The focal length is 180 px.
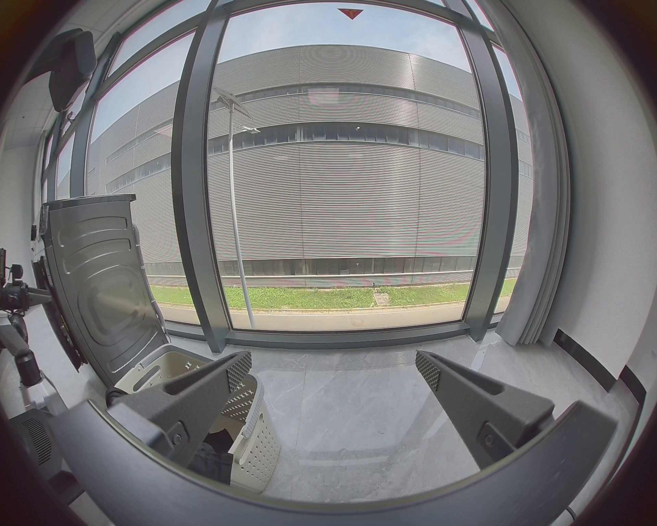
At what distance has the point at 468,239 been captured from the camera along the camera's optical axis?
802 millimetres

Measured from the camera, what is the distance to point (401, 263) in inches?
32.90

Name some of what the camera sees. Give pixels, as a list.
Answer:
- laundry basket (254, 431)
- curtain (541, 226)

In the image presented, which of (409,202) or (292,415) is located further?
(409,202)

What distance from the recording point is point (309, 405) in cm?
57.3

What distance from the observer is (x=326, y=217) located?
2.502 ft

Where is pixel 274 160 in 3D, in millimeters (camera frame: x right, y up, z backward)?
(-233, 440, -680)

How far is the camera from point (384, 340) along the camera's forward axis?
876mm

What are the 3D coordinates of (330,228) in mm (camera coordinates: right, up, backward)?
(5, 152, -778)

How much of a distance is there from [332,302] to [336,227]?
1.243 ft

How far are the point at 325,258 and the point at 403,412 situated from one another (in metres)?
0.720

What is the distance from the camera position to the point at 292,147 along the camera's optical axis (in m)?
0.665

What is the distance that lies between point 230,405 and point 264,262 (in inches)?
23.92

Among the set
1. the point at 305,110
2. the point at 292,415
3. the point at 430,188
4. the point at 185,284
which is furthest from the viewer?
the point at 185,284

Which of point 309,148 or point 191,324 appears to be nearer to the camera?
point 309,148

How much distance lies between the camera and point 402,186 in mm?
724

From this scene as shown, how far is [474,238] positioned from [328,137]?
2.955 ft

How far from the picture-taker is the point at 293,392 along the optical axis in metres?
0.630
